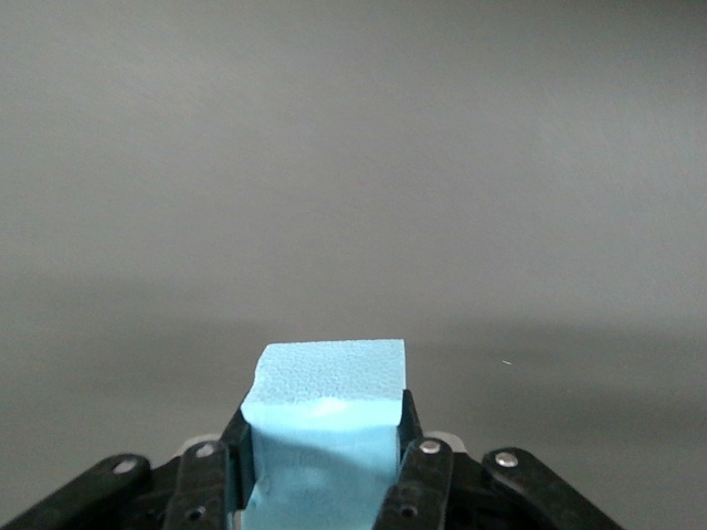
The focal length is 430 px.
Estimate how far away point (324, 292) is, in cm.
38.1
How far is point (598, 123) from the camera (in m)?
0.353
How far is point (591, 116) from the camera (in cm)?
35.3
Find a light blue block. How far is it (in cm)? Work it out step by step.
Pixel: (323, 405)
Edges: (253, 435), (397, 435)
Size in the image = 397 - 253 = 144 px
Physical size ≈ 4.4 cm
Distance = focal length × physical size / size in the image = 430 × 4.4 / 144 = 13.1 cm
